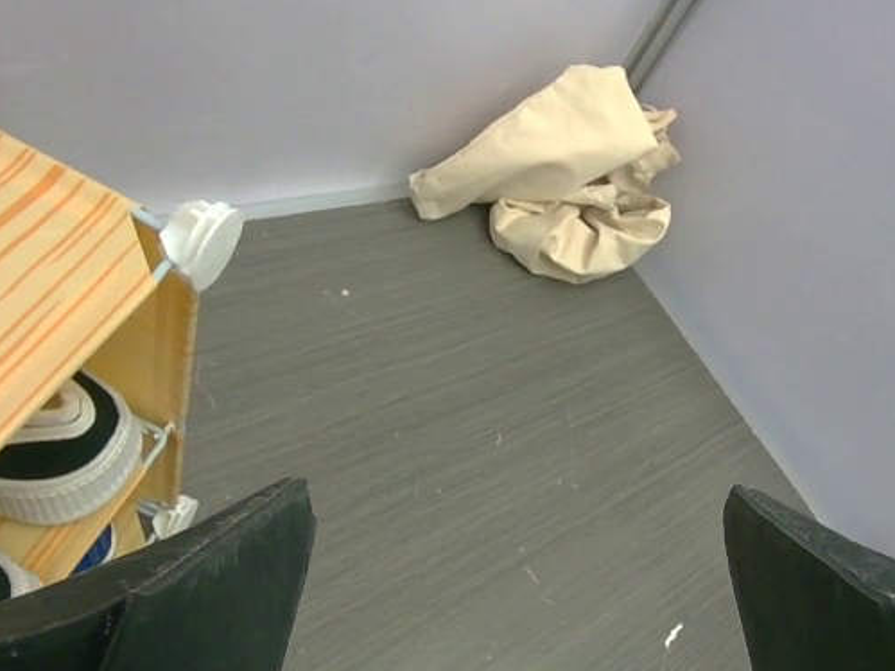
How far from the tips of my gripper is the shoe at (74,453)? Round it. approximately 0.26 metres
